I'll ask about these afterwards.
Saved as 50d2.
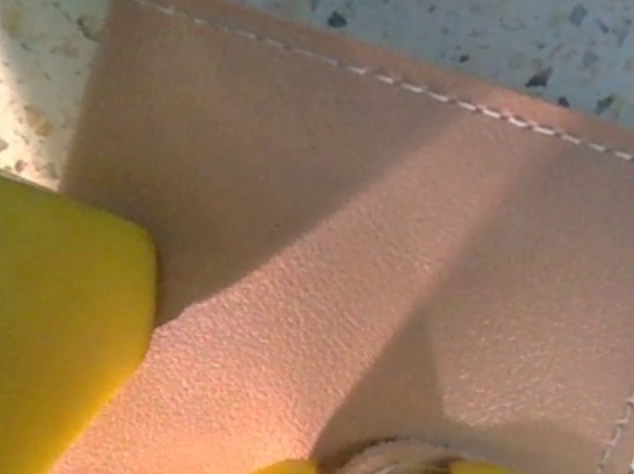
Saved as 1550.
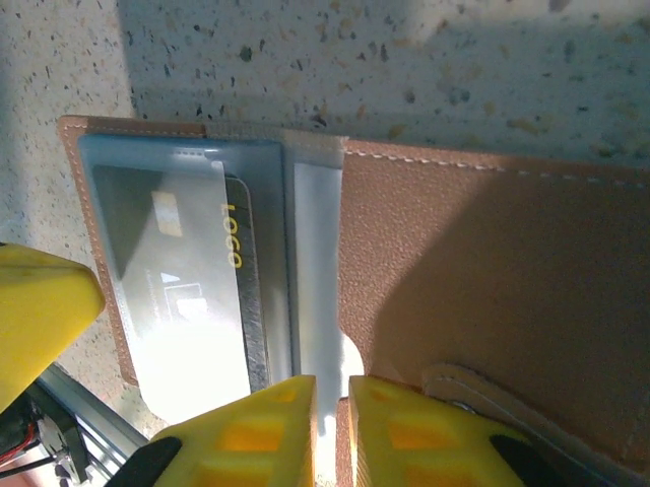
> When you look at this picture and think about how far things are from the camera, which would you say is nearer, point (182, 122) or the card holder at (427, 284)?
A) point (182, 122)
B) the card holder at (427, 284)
B) the card holder at (427, 284)
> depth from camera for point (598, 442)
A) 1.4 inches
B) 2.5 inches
B) 2.5 inches
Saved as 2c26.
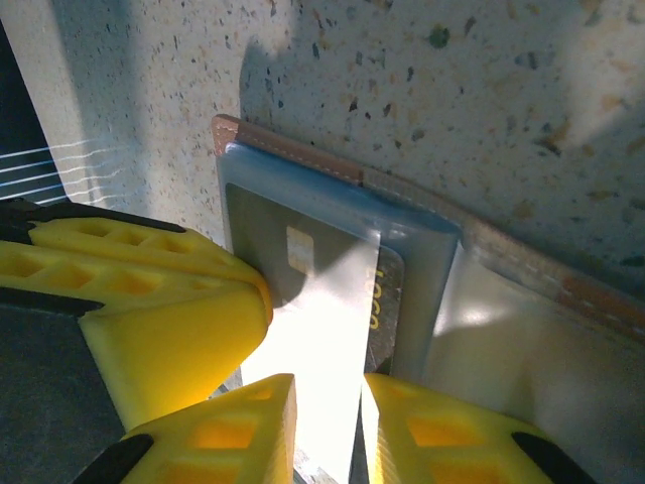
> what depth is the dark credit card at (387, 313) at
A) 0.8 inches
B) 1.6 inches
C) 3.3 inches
C) 3.3 inches
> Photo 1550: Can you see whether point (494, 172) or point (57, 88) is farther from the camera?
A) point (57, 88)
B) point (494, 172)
A) point (57, 88)
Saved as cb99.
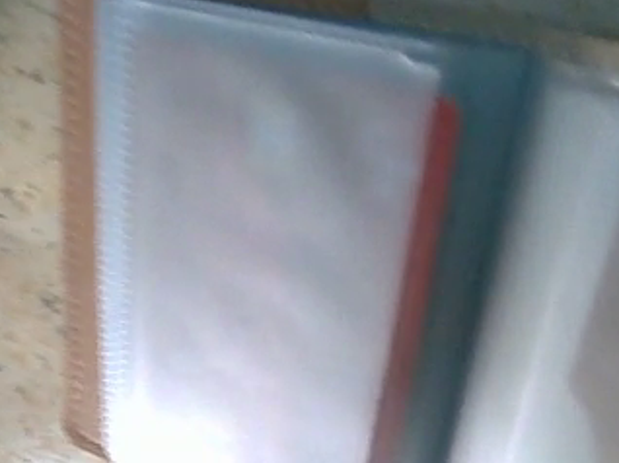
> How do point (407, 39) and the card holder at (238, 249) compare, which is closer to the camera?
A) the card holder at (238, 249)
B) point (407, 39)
B) point (407, 39)
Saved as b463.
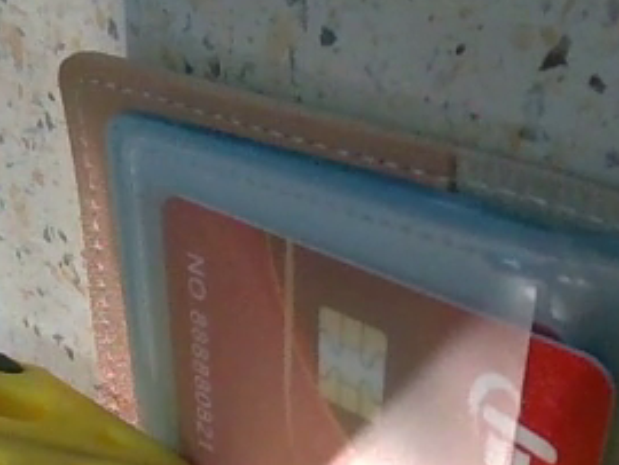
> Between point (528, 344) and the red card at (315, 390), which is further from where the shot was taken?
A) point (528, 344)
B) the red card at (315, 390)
B) the red card at (315, 390)
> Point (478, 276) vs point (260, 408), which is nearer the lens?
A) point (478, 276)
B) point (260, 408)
A) point (478, 276)
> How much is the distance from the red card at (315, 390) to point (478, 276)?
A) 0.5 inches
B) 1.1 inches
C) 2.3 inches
B) 1.1 inches
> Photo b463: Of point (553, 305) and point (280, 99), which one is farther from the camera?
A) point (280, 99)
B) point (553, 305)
A) point (280, 99)
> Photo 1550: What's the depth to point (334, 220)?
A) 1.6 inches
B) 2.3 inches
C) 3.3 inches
C) 3.3 inches
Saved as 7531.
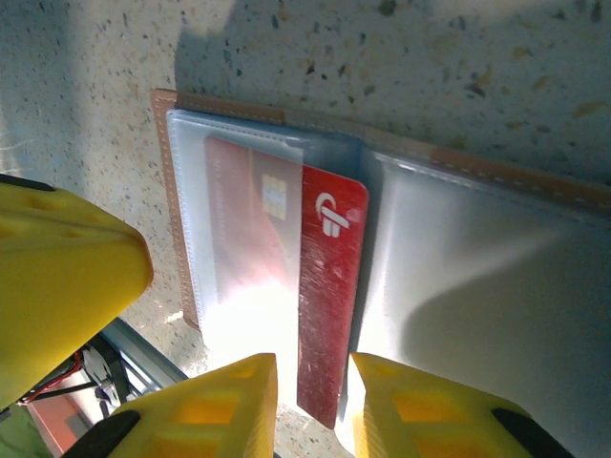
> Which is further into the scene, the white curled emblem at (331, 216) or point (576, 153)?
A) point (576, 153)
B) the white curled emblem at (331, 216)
B) the white curled emblem at (331, 216)
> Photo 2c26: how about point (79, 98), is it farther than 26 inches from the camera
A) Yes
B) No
B) No
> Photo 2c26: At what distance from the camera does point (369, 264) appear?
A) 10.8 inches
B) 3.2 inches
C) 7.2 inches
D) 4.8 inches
B) 3.2 inches
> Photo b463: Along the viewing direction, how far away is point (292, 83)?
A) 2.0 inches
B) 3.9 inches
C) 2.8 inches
B) 3.9 inches
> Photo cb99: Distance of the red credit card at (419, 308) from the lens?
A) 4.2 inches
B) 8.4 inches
A) 4.2 inches
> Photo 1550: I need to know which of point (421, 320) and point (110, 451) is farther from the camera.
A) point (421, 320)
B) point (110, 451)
B) point (110, 451)
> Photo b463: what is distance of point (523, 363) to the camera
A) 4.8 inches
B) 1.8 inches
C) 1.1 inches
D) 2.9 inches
D) 2.9 inches
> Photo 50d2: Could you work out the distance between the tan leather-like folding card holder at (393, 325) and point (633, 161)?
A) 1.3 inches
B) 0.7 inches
A) 1.3 inches
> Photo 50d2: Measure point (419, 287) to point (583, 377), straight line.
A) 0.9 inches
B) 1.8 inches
A) 0.9 inches
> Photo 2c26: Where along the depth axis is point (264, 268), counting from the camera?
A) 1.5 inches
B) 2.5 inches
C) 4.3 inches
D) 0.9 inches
C) 4.3 inches
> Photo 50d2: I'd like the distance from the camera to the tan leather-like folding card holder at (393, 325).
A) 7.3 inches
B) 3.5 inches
B) 3.5 inches
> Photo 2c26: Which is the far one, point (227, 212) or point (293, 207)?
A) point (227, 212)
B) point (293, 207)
A) point (227, 212)
